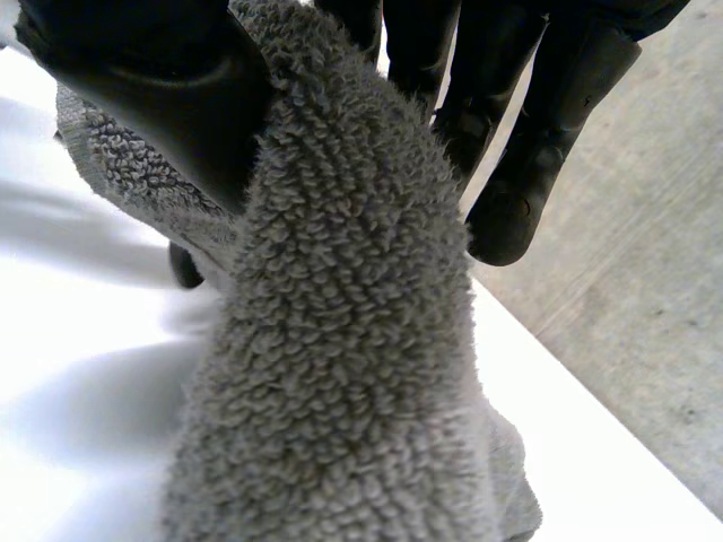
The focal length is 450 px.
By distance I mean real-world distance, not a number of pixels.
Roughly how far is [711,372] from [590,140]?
36.6 centimetres

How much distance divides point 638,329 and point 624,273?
0.267 ft

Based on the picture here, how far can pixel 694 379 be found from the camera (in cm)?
58.7

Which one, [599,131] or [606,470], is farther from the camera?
[599,131]

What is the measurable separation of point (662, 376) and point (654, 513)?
19.7 centimetres

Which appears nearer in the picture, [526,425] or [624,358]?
[526,425]

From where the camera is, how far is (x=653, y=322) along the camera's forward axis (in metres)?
0.62

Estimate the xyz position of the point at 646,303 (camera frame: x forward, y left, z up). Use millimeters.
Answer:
(627, -411, -51)

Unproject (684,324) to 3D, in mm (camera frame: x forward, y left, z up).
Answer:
(597, -442, -78)

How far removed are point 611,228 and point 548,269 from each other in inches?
4.33

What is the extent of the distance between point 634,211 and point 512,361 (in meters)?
0.29

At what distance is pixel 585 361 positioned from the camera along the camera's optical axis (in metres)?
0.68

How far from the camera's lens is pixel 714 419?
571 millimetres

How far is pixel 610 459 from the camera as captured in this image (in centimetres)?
52.9

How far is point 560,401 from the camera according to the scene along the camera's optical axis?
1.912 feet

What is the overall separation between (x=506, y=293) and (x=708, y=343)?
11.09 inches

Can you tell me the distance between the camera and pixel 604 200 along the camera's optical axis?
0.67m

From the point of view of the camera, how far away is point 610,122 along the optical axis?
2.195ft

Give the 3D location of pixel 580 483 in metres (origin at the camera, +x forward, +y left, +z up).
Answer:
(0.448, -0.226, -0.220)

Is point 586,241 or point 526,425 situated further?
point 586,241

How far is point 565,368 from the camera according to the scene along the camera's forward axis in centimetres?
69.1
